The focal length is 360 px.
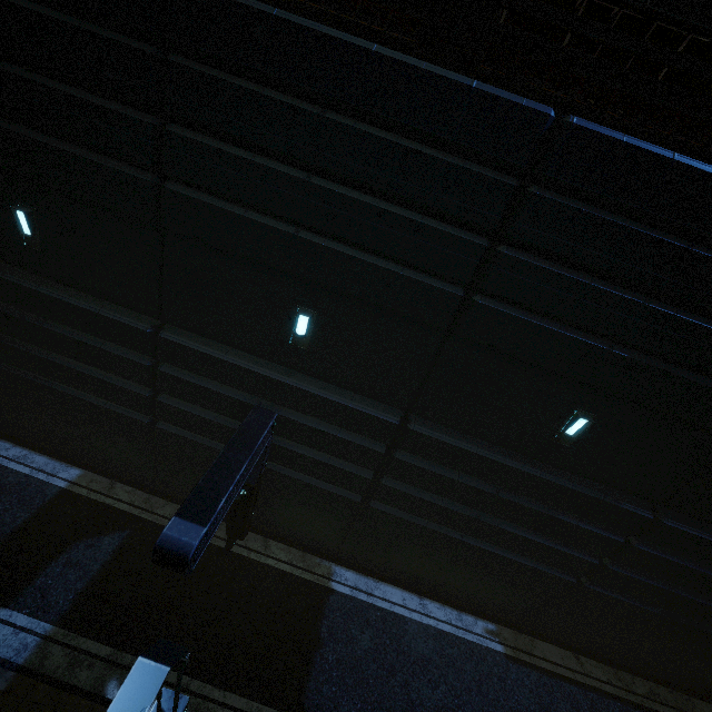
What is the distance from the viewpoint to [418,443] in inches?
319

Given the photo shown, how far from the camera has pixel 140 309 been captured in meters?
8.02

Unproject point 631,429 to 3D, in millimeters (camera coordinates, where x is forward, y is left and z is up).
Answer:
(7238, -5598, -1504)

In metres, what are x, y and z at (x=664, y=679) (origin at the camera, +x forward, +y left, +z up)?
(10.87, -9.42, -9.87)

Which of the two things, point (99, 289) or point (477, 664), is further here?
point (477, 664)

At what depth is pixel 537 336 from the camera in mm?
6480

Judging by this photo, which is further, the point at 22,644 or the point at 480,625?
the point at 480,625

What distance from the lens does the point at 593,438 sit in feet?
24.6

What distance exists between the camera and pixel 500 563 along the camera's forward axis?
373 inches

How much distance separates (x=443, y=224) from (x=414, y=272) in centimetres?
93

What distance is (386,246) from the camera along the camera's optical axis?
622cm

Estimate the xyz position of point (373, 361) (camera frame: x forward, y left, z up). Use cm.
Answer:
(756, -37, -11)

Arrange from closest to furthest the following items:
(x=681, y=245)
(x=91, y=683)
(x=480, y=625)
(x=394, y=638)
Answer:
(x=681, y=245) → (x=91, y=683) → (x=394, y=638) → (x=480, y=625)

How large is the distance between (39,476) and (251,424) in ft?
25.1

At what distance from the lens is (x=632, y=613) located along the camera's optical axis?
9445 millimetres

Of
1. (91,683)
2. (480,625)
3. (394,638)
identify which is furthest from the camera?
(480,625)

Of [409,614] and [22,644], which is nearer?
[22,644]

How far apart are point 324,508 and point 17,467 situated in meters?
9.05

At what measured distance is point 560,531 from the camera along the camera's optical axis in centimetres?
856

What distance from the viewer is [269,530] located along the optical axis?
35.9 ft

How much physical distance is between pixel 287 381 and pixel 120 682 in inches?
282

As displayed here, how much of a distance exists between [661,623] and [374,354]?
1067cm

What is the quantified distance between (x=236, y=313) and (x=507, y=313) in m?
5.43
